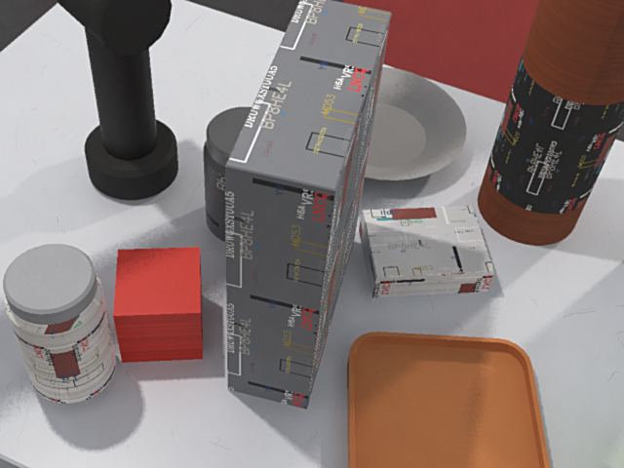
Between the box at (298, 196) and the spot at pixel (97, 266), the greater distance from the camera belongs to the spot at pixel (97, 266).
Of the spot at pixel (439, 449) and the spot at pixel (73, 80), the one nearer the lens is the spot at pixel (439, 449).
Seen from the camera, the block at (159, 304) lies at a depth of 22.8 inches.
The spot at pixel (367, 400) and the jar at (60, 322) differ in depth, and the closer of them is the jar at (60, 322).
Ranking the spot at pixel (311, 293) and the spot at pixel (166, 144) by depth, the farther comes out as the spot at pixel (166, 144).
